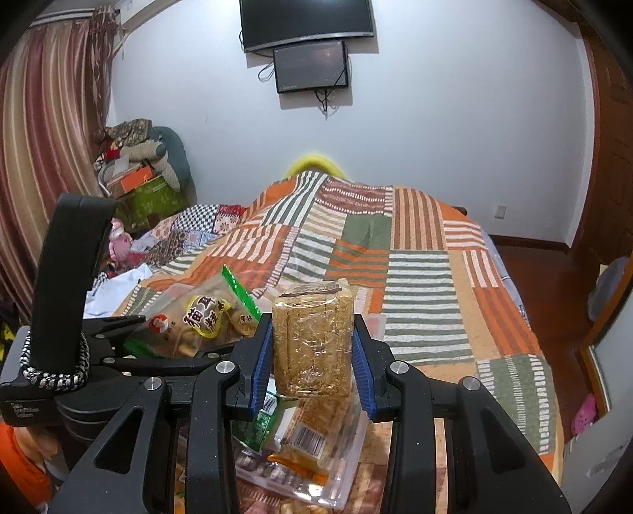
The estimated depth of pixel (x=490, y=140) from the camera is 1.03 m.
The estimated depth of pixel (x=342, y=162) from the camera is 1.35 m.
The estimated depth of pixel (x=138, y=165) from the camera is 1.25 m.
